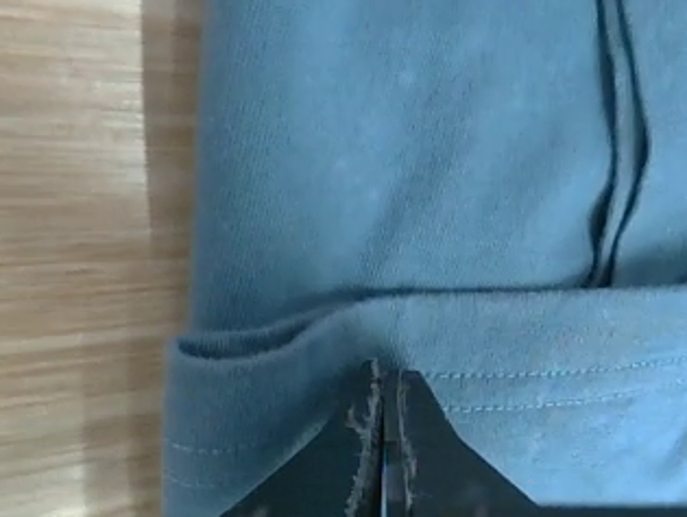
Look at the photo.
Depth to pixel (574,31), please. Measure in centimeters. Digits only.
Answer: 15.6
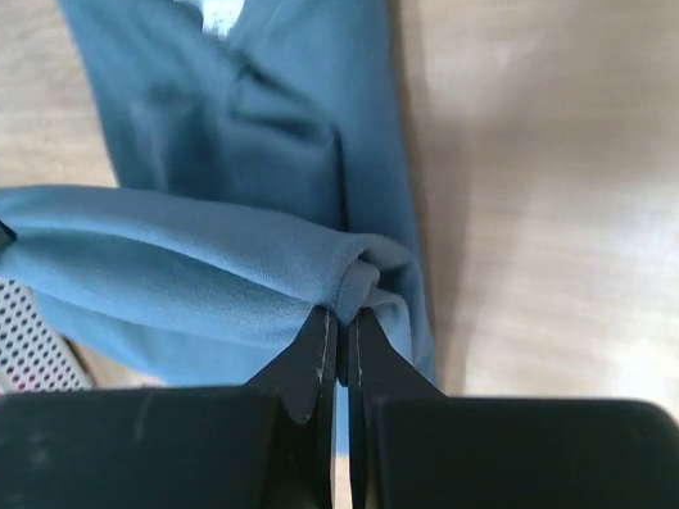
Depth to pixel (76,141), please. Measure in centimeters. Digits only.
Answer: 33.5
